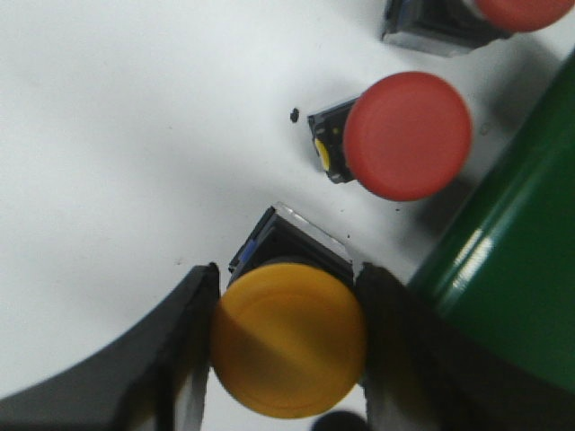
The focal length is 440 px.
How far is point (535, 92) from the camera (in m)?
0.207
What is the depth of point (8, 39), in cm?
18.0
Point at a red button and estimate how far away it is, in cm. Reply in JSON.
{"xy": [408, 126], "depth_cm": 12.8}
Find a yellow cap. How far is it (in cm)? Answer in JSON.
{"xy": [288, 323], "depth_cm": 10.5}
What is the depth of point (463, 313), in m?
0.148
